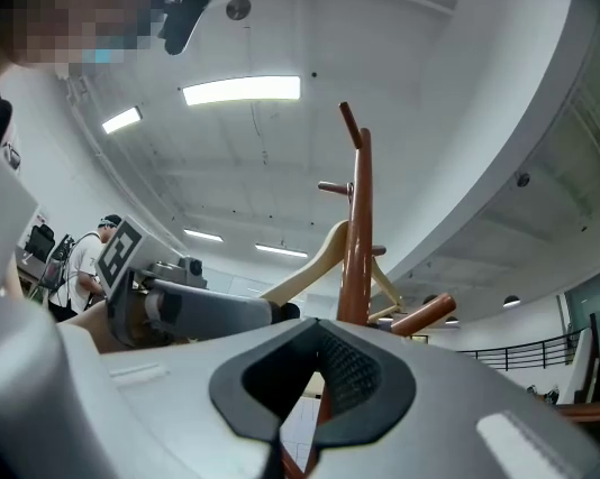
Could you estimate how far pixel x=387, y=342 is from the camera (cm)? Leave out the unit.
6.9
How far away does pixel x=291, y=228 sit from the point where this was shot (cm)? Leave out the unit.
416.2
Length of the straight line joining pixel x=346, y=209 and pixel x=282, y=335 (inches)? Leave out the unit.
132.9
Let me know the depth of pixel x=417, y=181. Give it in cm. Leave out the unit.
218.3
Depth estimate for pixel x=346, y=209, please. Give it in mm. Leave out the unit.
3258
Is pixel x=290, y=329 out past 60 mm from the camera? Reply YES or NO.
YES
